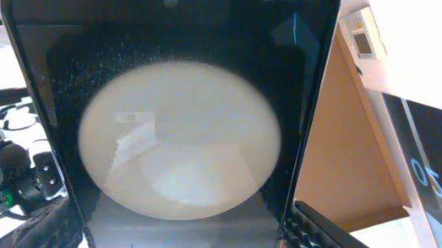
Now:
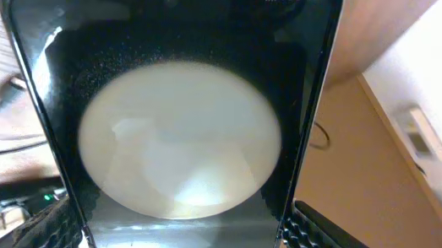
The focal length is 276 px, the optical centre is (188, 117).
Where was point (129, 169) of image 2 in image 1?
moved
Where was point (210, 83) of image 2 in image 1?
moved
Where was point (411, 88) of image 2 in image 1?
out of view
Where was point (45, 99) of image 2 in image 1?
moved
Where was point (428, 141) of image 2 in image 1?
[372, 41]
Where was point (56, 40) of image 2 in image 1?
moved
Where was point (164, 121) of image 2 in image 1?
moved
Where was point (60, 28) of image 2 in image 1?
moved
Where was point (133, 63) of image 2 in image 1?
moved
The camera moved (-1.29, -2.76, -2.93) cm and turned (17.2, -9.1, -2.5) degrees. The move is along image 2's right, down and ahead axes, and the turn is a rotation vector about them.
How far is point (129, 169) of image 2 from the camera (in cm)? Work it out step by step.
Match in image 1: it moved, so can't triangulate
Depth ≈ 7.9 cm
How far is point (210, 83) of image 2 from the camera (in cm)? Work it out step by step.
Match in image 1: it moved, so can't triangulate
Depth ≈ 6.7 cm
